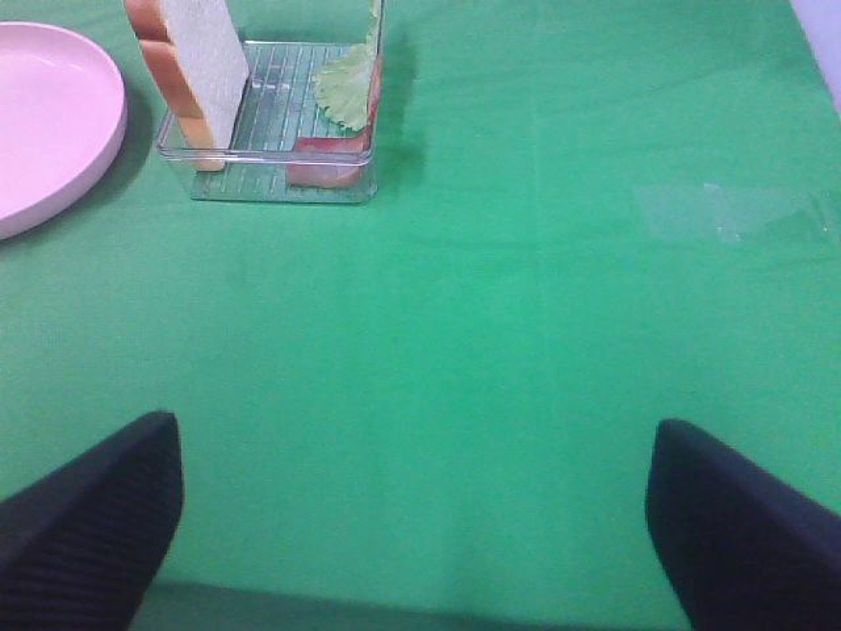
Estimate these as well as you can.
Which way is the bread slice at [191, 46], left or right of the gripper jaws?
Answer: left
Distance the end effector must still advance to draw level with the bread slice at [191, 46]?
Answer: 0.33 m
